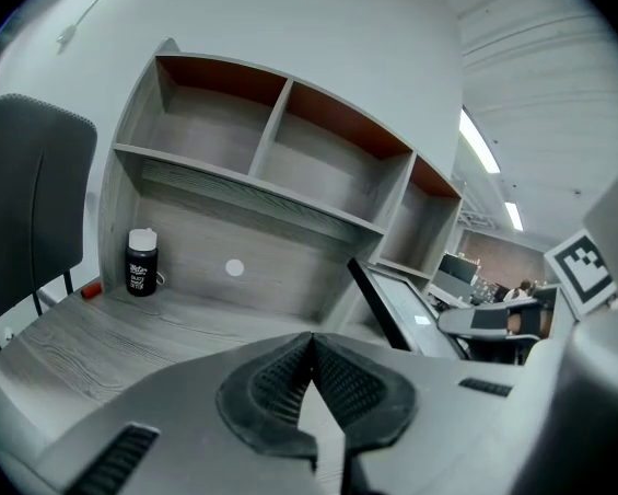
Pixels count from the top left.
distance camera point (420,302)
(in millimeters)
174 millimeters
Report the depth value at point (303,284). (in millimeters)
483 millimeters
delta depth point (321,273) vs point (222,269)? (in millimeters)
71 millimeters
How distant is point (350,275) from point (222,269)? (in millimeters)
348 millimeters
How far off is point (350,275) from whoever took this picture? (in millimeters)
432 millimeters
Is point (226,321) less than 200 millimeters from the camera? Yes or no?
no
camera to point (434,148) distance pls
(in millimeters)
464 millimeters
